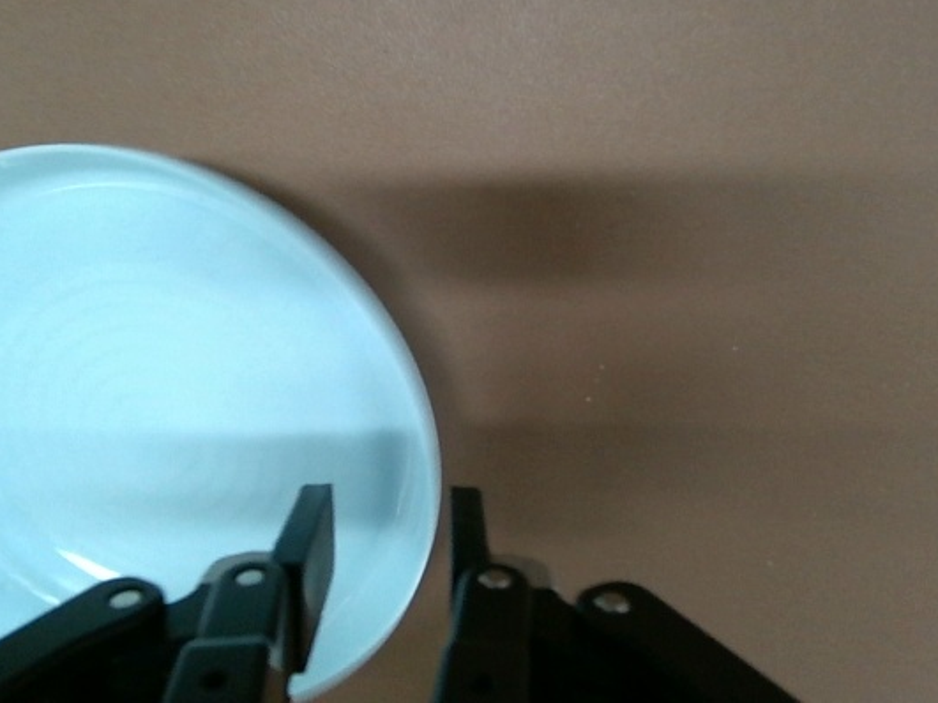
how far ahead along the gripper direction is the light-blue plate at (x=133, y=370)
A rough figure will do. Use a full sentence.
The forward offset of the light-blue plate at (x=133, y=370) from the gripper's fingertips along the approach axis is 0.03 meters.
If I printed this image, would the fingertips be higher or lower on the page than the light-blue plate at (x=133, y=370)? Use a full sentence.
The fingertips are lower in the image.
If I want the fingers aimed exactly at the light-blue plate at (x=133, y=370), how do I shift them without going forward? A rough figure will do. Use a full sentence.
In the wrist camera view, aligning the jaws with the light-blue plate at (x=133, y=370) takes a move of 0.07 meters left and 0.03 meters up.
